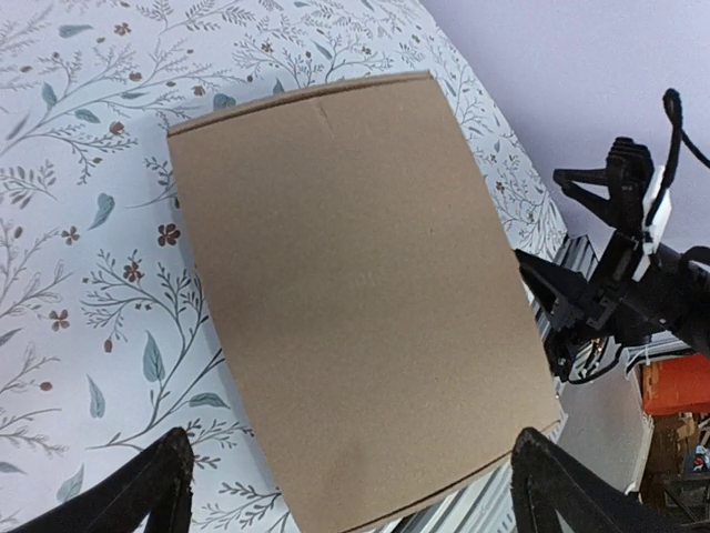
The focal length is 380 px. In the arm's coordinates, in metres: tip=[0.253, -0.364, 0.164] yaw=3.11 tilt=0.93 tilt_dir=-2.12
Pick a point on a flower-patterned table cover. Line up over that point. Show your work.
Flower-patterned table cover: pixel (112, 360)
Going straight down, the gripper lands at: (214, 411)
Gap right in the image: about -0.069 m
Gap up in the image: about 0.025 m
Image right, in the arm's axes = (cos(yaw), sin(yaw)) = (cos(3.11), sin(3.11)) = (-1.000, 0.032)
Image up, in the arm's axes = (-sin(yaw), cos(yaw)) = (-0.032, -1.000)
Move = gap right * image right + gap up * image up = -0.069 * (-1.000, 0.032) + 0.025 * (-0.032, -1.000) = (0.068, -0.027) m
Target = tip + move = (0.253, -0.364) + (0.068, -0.027) = (0.321, -0.391) m
Distance to move = sqrt(0.068^2 + (-0.027)^2) = 0.073 m
Lined up already (within 0.02 m)? 0.073 >= 0.02, so no
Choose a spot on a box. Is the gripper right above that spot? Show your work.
Box: pixel (371, 311)
Going straight down, the gripper lands at: (214, 411)
Gap right in the image: about 0.061 m
Gap up in the image: about 0.060 m
Image right, in the arm's axes = (cos(yaw), sin(yaw)) = (cos(3.11), sin(3.11)) = (-1.000, 0.032)
Image up, in the arm's axes = (-sin(yaw), cos(yaw)) = (-0.032, -1.000)
Move = gap right * image right + gap up * image up = 0.061 * (-1.000, 0.032) + 0.060 * (-0.032, -1.000) = (-0.063, -0.058) m
Target = tip + move = (0.253, -0.364) + (-0.063, -0.058) = (0.190, -0.422) m
Distance to move = sqrt((-0.063)^2 + (-0.058)^2) = 0.086 m
Lined up (within 0.02 m)? 0.086 >= 0.02, so no
